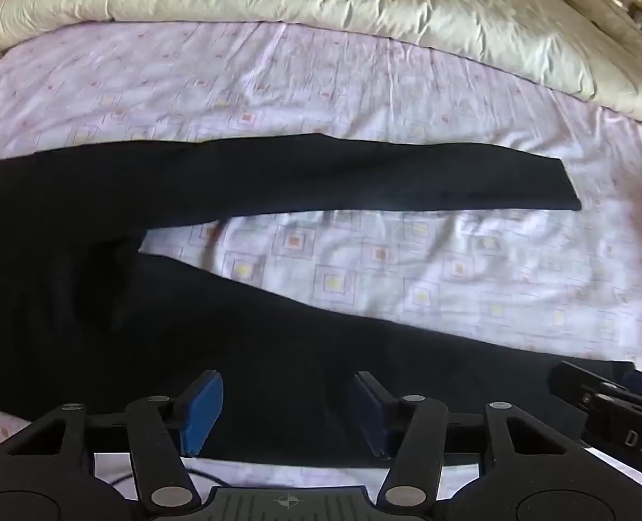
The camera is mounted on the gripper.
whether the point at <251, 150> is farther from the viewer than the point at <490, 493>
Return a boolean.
True
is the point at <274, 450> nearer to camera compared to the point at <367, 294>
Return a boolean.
True
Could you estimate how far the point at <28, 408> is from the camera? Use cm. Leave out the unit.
24.9
